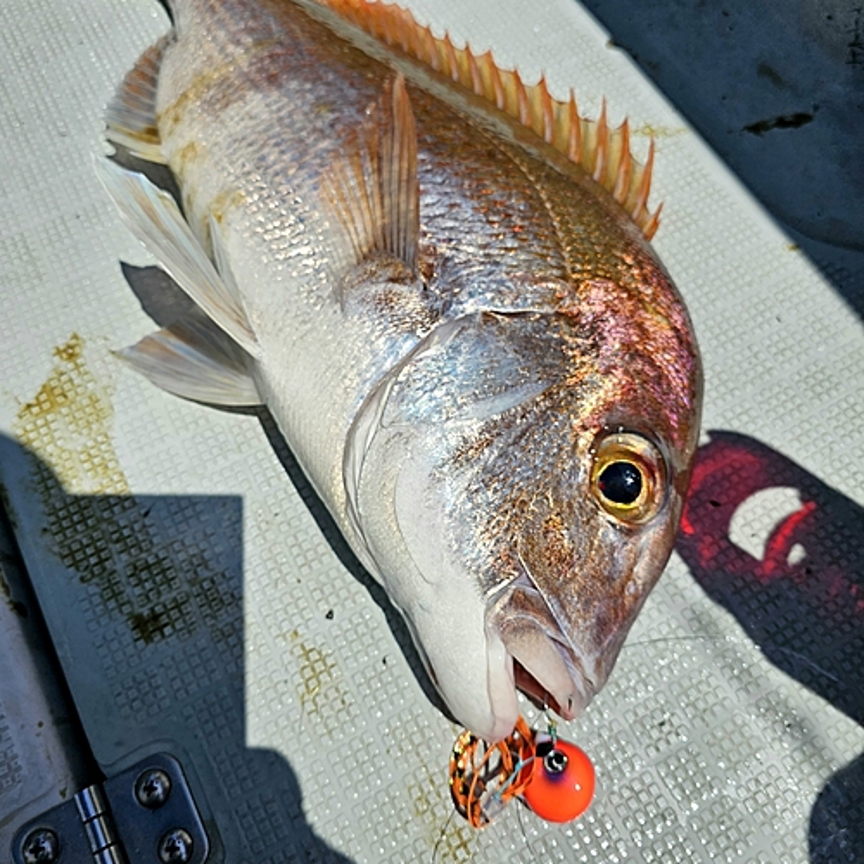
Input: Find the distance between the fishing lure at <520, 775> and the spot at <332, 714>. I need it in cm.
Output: 7.8 cm
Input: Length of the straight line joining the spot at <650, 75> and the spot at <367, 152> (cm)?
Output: 22.5 cm
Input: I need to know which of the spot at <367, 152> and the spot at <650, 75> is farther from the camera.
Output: the spot at <650, 75>
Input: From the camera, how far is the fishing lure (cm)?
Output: 43.5 cm
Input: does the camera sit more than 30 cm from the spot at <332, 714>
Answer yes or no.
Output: yes
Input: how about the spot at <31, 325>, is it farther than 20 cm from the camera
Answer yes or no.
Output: yes
